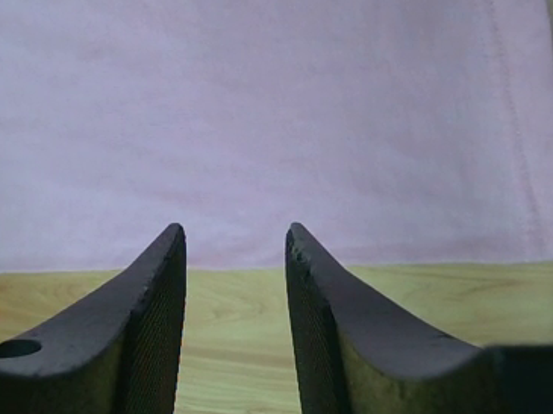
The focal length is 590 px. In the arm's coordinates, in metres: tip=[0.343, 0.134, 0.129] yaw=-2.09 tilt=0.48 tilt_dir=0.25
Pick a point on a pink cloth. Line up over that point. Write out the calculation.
Pink cloth: at (84, 21)
Spot straight below the gripper: (330, 75)
Offset right in the picture ≈ -0.114 m
Offset up in the picture ≈ 0.012 m
Picture right, in the arm's axes = (cos(yaw), sin(yaw)) = (cos(-2.09), sin(-2.09)) = (-0.496, -0.868)
Picture up, in the arm's axes = (-sin(yaw), cos(yaw)) = (0.868, -0.496)
Move = offset right · picture right + offset up · picture up = -0.114 · (-0.496, -0.868) + 0.012 · (0.868, -0.496) = (0.067, 0.093) m
Goal = tip + move = (0.343, 0.134) + (0.067, 0.093) = (0.410, 0.227) m
Length of the move = √(0.067² + 0.093²) = 0.115 m
Already lined up (within 0.02 m)? 0.115 ≥ 0.02, so no
